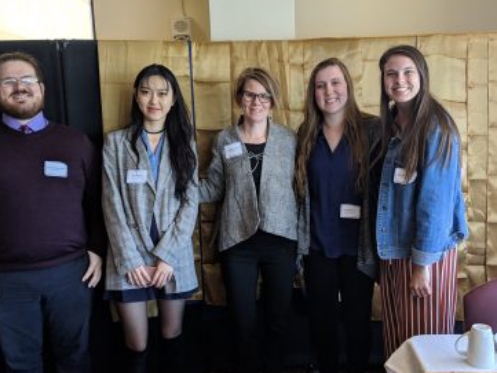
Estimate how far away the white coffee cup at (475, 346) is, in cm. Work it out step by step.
Edge pixels: (478, 323), (478, 369)
Real size ~ 11.4 cm
Size in pixels = 369 - 323 = 46 px
Focal length ~ 560 px
Depth = focal length * real size / size in pixels = 560 * 11.4 / 46 = 138.8 cm
